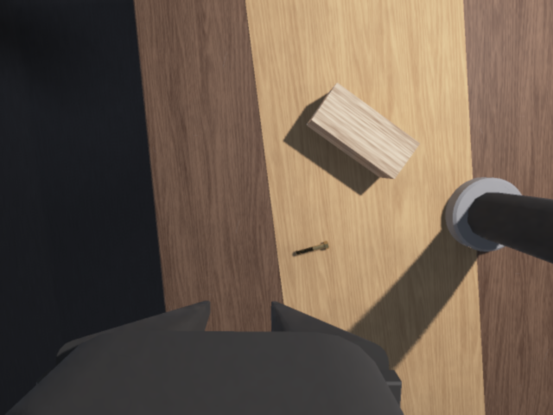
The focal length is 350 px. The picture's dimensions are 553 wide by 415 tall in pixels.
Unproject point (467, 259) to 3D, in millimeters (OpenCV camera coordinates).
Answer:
(244, 67, 442)

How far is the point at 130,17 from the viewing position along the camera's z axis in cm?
119.5

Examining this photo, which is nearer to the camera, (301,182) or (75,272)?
(301,182)

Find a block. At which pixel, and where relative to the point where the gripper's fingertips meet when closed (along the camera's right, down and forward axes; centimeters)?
(362, 133), offset (10.7, -12.1, 22.5)

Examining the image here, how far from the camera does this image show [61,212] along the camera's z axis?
4.165 feet

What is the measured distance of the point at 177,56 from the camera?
0.40 metres

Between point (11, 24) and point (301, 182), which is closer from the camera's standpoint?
point (301, 182)

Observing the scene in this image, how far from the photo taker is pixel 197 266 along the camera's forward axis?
43.4 centimetres

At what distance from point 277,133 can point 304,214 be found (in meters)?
0.10

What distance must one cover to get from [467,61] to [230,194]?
326 mm

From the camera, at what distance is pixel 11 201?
1.26 m

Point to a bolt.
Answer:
[314,248]

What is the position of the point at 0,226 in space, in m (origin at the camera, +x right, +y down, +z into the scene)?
(-1.012, 0.071, 1.270)

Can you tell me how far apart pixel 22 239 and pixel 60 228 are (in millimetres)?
147

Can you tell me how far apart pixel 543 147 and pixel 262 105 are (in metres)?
0.35

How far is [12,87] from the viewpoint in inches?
47.71

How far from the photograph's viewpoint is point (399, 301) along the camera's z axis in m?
0.45

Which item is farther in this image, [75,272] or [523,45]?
[75,272]

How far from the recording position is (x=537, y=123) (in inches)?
16.70
